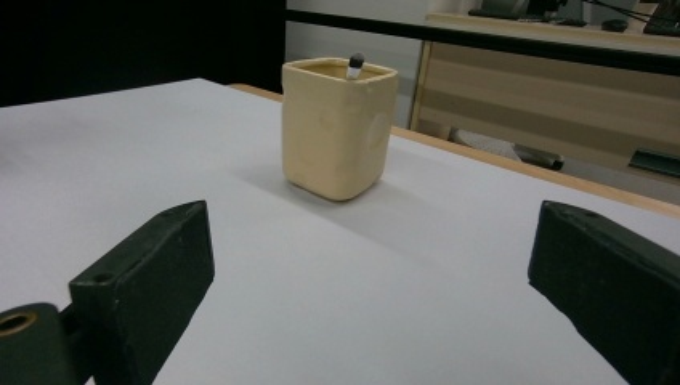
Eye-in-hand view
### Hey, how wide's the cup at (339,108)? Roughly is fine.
My estimate is 4 in.

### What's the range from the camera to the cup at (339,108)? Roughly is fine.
Maybe 11 in.

